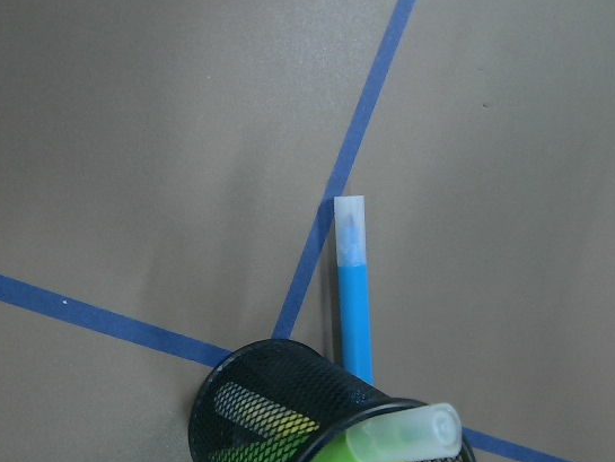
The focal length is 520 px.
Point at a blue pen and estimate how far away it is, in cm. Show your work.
Location: (349, 208)
Edges: (338, 290), (367, 289)
Apparent span = √((367 − 338)² + (290 − 289)²) = 29 px
Actual span ≈ 1.5 cm
Distance = focal length × actual span ÷ apparent span = 520 × 1.5 ÷ 29 = 26.9 cm
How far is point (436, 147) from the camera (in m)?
0.296
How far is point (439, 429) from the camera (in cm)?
15.7
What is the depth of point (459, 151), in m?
0.303
